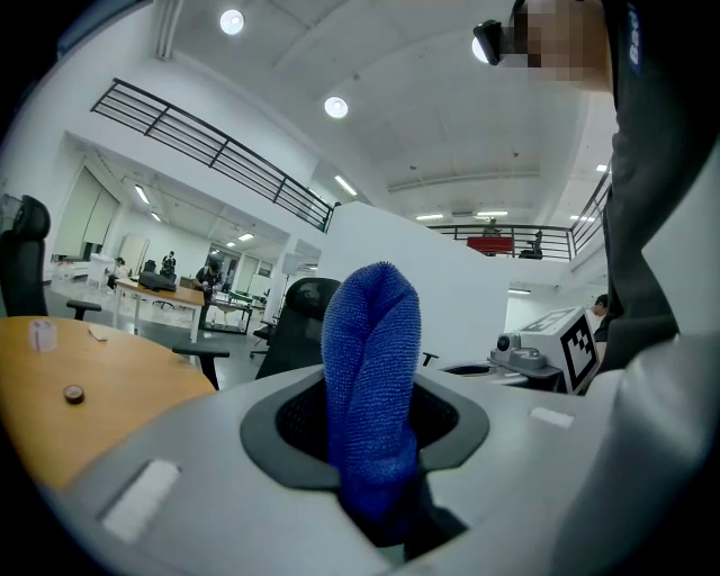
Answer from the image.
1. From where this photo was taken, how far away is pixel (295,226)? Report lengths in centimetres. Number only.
374
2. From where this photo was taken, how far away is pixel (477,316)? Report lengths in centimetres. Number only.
207
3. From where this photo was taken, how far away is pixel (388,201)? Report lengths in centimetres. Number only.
680
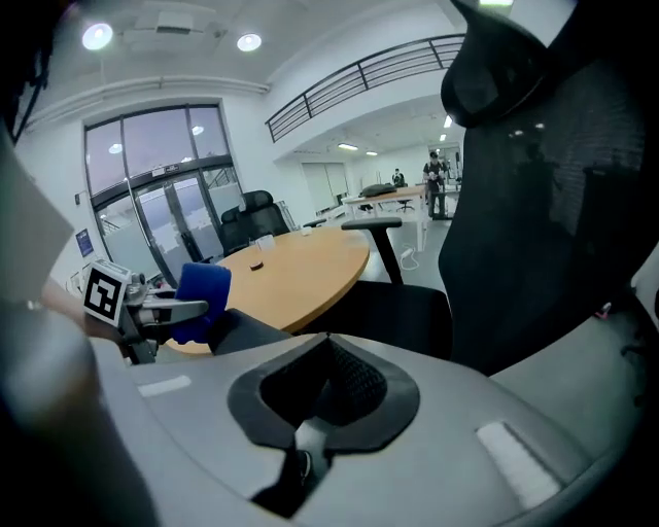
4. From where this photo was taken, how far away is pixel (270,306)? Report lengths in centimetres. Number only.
37
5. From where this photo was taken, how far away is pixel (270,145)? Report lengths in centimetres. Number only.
403
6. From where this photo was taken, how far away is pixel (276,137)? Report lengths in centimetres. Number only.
389
